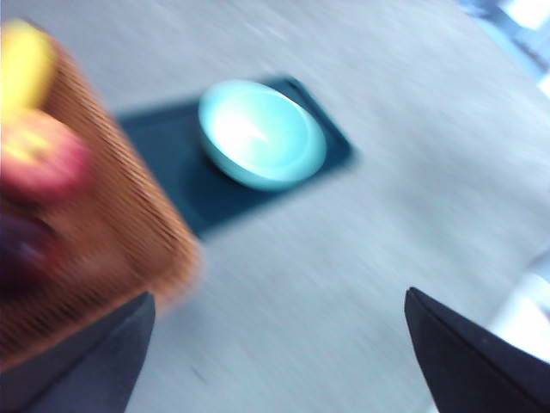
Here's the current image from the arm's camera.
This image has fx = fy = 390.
Operator: how far in front of the tool tip is the plum near [17, 249], along the approach
Give it in cm. Digits only.
Robot: 11.8
Operator: Is 11 cm more than the distance from the fingertips to the basket near [113, 242]? Yes or no?
Robot: No.
Operator: Please say whether the plum near [17, 249] lies to the right of the robot's hand. Yes or no?
Robot: No.
